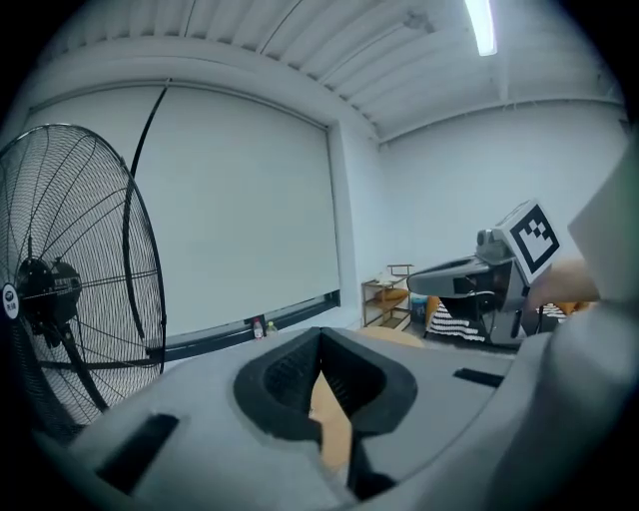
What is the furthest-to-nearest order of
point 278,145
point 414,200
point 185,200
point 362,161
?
point 414,200 > point 362,161 > point 278,145 > point 185,200

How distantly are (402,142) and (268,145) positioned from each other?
2.045 metres

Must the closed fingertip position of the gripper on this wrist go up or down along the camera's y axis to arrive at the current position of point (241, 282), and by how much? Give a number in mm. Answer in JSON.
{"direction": "down", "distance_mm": 144}

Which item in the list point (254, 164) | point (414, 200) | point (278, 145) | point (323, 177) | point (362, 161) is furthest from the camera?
point (414, 200)

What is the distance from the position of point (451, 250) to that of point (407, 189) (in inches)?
41.41

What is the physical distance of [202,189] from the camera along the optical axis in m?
0.815

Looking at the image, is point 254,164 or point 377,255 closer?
point 254,164

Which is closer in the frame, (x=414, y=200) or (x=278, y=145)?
(x=278, y=145)

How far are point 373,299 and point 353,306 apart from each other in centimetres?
27.5

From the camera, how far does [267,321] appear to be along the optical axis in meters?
1.288

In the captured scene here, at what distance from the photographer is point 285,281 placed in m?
1.225

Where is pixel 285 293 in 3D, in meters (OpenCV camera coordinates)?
(-0.292, 0.322, 1.218)

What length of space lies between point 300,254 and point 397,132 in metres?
2.325

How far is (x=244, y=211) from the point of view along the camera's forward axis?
3.330 ft

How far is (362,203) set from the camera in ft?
5.345

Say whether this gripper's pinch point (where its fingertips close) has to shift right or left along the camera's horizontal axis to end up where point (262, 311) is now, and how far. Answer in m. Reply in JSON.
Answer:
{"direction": "left", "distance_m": 0.455}

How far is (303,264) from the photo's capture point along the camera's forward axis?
1.346 meters

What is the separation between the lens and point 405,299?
193.6 centimetres

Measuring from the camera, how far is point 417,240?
1.916m

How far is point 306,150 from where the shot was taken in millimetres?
1387

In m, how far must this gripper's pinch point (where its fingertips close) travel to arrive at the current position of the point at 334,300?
1.725

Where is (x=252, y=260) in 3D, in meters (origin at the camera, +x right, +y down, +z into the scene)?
(-0.499, 0.041, 1.052)

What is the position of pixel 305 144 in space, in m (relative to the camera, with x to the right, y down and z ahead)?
(-0.158, -1.180, 1.379)

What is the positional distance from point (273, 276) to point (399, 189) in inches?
84.05

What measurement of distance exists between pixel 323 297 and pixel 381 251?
950mm

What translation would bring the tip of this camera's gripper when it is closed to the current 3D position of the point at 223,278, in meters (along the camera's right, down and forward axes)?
(-0.665, 0.107, 0.805)
